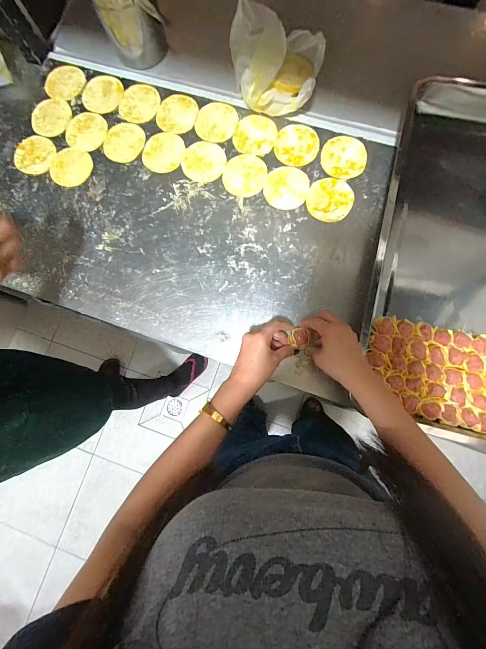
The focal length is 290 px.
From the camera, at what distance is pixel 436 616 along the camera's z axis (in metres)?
0.148

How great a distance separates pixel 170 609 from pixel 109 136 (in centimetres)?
72.3

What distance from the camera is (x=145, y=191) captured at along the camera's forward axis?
22.35 inches

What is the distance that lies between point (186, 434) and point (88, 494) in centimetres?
124.0

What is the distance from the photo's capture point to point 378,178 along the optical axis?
53.9 centimetres

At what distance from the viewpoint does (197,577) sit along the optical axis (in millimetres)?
164

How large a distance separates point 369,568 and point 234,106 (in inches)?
27.92

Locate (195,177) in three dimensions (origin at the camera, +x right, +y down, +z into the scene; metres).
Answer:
(-0.091, -0.283, 0.564)

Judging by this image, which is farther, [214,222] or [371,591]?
[214,222]

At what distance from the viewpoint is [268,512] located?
197mm

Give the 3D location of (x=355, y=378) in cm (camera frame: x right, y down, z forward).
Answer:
(14.7, 7.1, 38.4)

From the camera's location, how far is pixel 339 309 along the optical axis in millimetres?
523

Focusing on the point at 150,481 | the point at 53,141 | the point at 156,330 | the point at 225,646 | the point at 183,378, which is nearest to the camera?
the point at 225,646

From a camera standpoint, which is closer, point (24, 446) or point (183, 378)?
point (24, 446)

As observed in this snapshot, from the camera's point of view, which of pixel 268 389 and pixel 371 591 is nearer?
pixel 371 591

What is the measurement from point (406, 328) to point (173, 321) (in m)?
0.388

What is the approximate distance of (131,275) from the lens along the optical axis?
0.543 meters

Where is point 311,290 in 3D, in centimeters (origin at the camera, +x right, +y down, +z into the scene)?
(12.2, -6.0, 52.0)

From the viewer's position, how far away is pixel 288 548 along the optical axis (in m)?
0.176

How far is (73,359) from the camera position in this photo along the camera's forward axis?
4.708 feet

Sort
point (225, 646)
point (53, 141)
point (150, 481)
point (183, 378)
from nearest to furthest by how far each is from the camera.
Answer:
1. point (225, 646)
2. point (150, 481)
3. point (53, 141)
4. point (183, 378)

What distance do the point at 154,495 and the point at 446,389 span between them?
435mm

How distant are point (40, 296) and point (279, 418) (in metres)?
0.999
